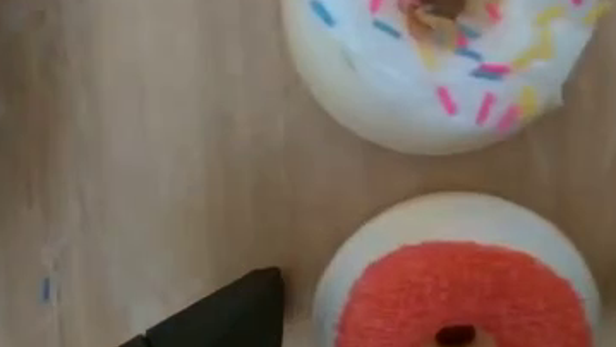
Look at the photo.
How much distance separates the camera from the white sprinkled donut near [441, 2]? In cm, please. Roughly 8.8 centimeters.
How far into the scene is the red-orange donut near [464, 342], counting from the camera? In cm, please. Approximately 9.4 centimeters.
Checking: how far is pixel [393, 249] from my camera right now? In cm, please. The depth is 8.9 centimeters.
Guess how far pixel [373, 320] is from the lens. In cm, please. Depth: 8.8 centimeters.
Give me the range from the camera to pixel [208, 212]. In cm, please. About 11.2 centimeters from the camera.
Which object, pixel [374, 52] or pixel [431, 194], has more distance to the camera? That's pixel [431, 194].
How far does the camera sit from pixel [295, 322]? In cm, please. Around 11.5 centimeters.
